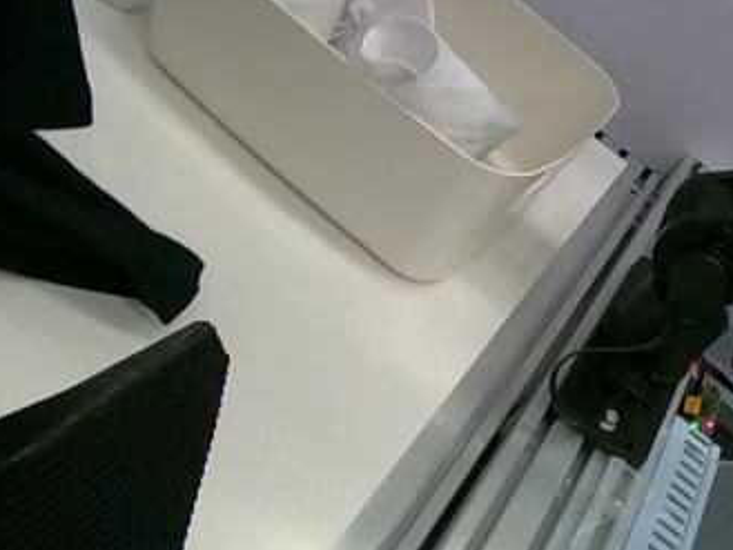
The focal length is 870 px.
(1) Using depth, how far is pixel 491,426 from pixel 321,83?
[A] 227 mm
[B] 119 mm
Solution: A
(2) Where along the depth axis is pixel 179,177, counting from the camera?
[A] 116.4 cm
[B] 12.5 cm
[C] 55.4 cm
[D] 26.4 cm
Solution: C
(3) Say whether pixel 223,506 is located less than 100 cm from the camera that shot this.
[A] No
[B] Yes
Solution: B
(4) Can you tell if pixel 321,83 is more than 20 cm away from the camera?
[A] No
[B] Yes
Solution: B
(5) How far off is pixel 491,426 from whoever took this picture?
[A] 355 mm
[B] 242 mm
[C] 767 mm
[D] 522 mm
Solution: D
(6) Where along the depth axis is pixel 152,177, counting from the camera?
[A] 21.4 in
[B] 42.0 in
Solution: A
